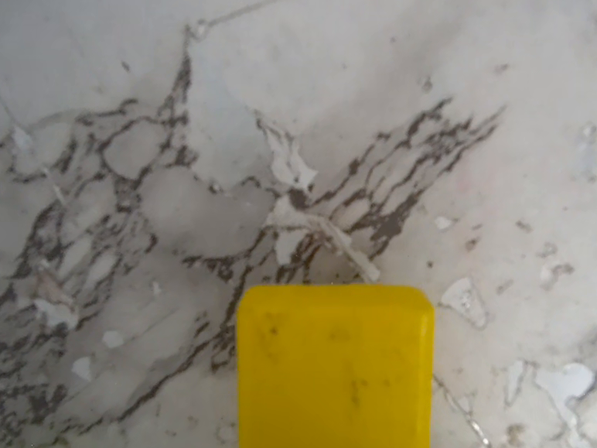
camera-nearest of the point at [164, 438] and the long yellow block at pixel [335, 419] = long yellow block at pixel [335, 419]
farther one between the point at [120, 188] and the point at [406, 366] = point at [120, 188]
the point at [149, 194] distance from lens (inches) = 4.1
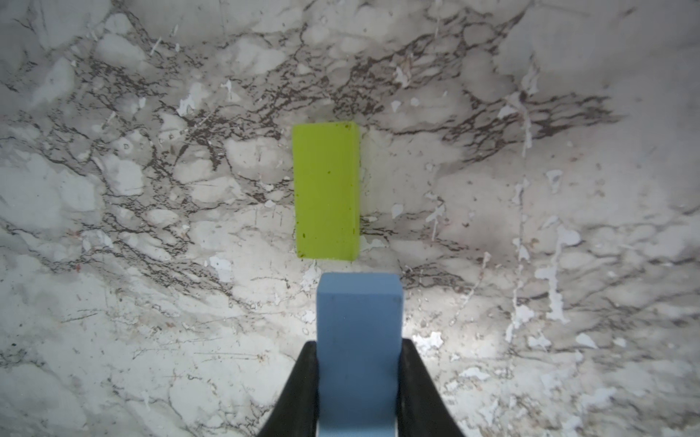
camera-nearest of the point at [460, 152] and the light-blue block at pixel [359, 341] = light-blue block at pixel [359, 341]
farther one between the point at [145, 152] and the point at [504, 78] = point at [145, 152]
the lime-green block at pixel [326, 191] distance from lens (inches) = 4.5
